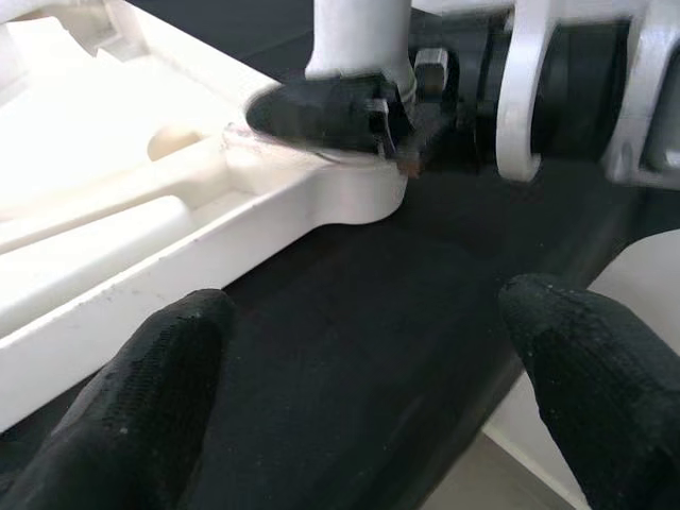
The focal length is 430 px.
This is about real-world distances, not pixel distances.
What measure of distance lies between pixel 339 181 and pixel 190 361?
0.559 feet

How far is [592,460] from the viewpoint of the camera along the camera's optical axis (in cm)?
6.9

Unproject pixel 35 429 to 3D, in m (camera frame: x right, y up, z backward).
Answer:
(-0.123, -0.069, -0.170)

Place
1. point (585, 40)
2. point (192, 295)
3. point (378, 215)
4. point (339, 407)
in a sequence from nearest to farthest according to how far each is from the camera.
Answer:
point (192, 295), point (585, 40), point (339, 407), point (378, 215)

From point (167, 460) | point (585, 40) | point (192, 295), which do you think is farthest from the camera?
point (585, 40)

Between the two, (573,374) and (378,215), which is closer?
(573,374)

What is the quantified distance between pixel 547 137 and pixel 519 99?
22mm

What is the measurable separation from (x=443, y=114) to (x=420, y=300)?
0.10 meters

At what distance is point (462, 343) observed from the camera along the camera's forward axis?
212mm

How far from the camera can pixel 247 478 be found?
0.17 m

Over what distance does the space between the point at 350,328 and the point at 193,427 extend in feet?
0.47

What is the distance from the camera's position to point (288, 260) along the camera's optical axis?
0.775 ft

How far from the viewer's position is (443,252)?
0.24m

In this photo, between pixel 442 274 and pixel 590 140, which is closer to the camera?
pixel 590 140

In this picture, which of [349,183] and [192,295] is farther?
[349,183]

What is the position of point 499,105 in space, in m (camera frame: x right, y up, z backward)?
(0.052, 0.050, -0.144)

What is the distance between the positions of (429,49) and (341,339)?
131 mm

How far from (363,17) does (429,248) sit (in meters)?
0.13

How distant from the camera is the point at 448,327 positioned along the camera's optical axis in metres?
0.22

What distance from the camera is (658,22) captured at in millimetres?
122

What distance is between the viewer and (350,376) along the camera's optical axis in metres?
0.20

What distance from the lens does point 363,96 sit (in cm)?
14.6

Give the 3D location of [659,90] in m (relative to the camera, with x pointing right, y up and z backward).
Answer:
(0.093, 0.049, -0.128)
